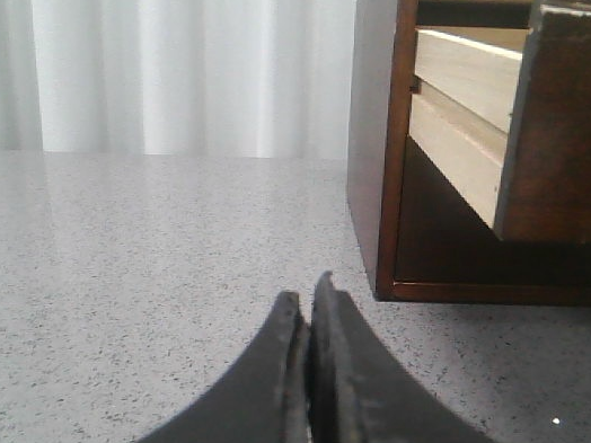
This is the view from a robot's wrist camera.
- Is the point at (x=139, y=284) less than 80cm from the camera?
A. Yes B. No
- A.
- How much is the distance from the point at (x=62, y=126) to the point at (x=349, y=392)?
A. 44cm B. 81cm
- B.
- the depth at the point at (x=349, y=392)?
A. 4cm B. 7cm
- B.
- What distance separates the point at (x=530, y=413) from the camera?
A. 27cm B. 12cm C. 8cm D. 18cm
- A.
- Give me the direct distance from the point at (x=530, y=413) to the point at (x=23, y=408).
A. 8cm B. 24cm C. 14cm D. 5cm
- B.
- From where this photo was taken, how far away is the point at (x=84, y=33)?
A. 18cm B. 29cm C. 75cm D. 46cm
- C.
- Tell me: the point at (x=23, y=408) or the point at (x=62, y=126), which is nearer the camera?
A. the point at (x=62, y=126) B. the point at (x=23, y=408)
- B.
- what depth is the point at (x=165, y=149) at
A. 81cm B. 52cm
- A.
